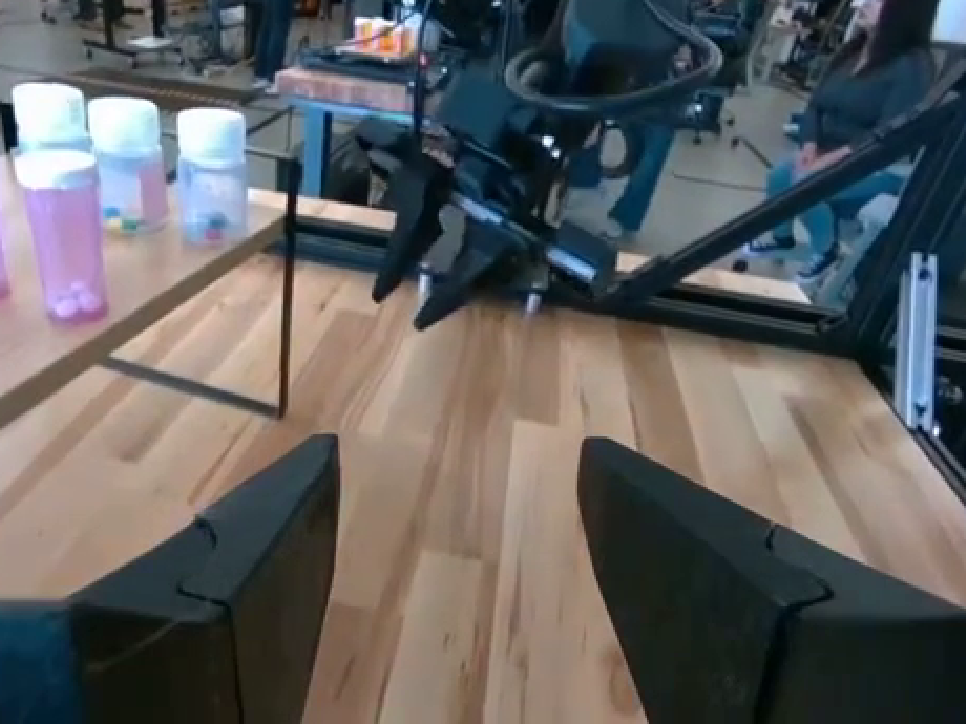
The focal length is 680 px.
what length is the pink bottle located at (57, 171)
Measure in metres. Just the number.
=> 0.070
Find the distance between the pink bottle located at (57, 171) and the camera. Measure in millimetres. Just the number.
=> 261
